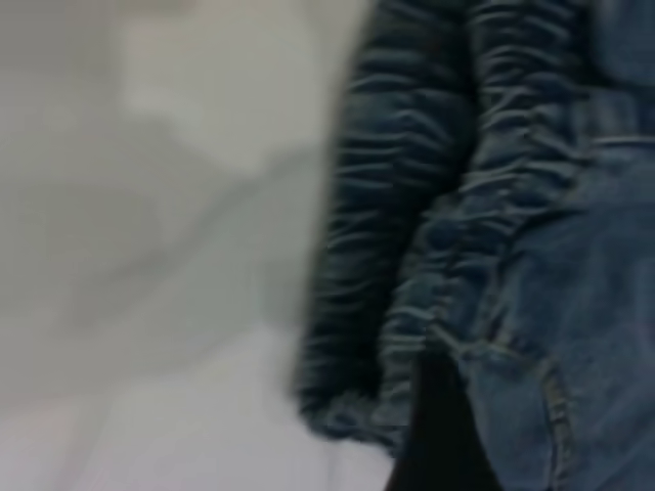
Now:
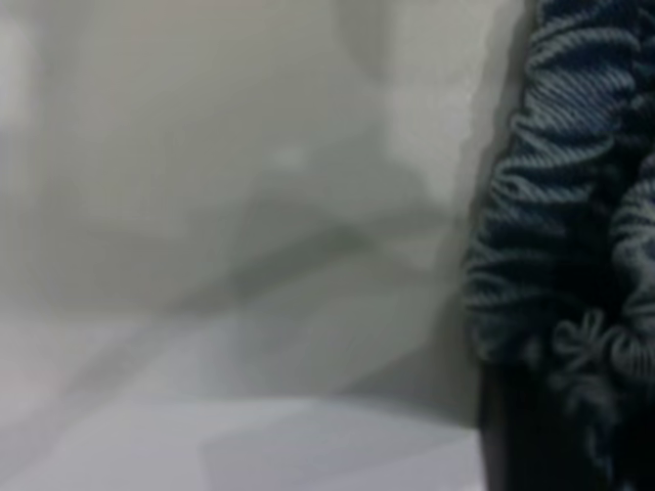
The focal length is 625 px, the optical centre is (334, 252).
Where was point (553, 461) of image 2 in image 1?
on the gripper
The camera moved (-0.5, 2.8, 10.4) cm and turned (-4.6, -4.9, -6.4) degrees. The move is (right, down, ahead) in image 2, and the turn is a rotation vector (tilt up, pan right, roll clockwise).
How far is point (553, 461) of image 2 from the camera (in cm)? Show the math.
Same point in image 1: it moves with the camera, so can't triangulate
Depth by eye ≈ 8.8 cm
